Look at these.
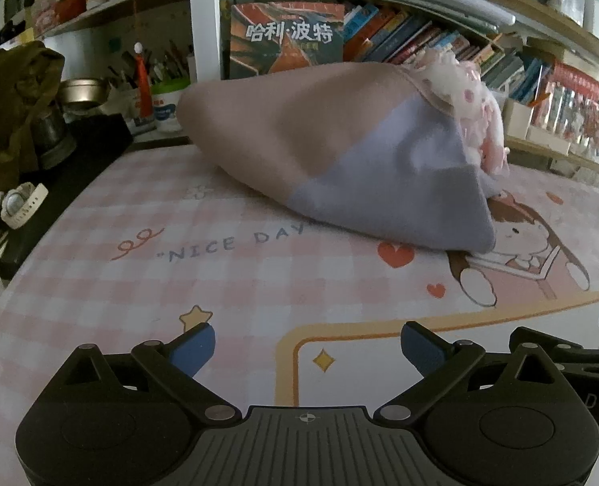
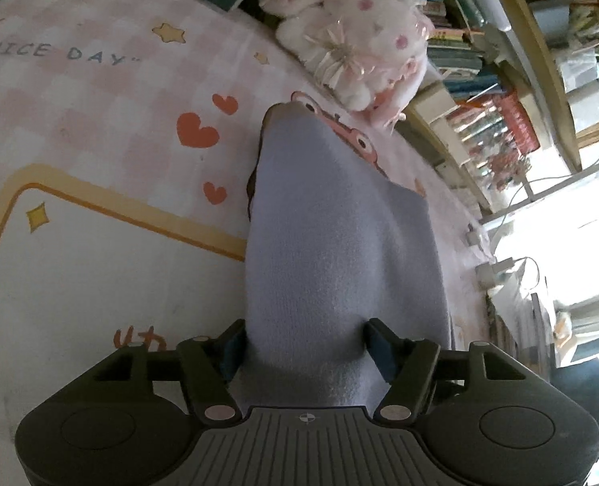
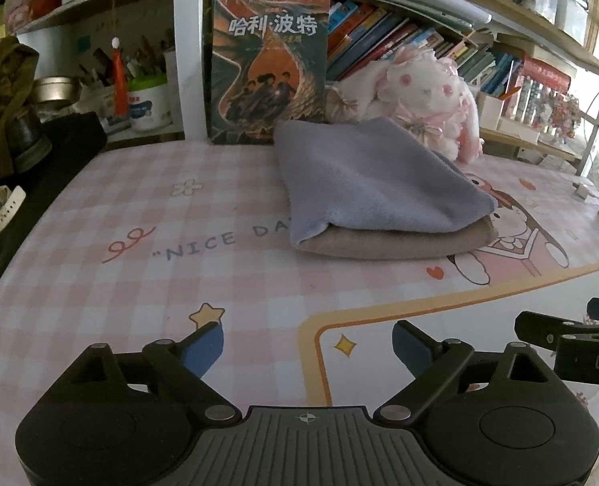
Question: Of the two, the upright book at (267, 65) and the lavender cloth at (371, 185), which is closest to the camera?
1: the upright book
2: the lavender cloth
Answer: 2

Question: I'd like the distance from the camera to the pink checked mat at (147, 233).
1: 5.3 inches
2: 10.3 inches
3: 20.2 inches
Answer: 2

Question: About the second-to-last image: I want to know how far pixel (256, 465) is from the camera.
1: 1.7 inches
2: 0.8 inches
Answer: 1

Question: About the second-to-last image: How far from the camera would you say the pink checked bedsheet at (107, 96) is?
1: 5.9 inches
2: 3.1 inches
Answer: 1

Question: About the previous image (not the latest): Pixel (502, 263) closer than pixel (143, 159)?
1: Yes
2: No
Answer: 2

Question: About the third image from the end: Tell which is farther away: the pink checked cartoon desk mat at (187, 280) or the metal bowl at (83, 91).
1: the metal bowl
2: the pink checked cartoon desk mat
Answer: 1

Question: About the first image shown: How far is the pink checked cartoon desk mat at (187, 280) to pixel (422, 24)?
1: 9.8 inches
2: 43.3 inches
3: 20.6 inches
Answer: 3

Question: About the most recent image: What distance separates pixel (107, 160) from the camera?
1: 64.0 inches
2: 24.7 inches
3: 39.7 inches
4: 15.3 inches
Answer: 4

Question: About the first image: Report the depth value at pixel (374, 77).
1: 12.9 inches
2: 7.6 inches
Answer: 1

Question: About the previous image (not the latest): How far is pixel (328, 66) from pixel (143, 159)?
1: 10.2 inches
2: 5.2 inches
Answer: 1

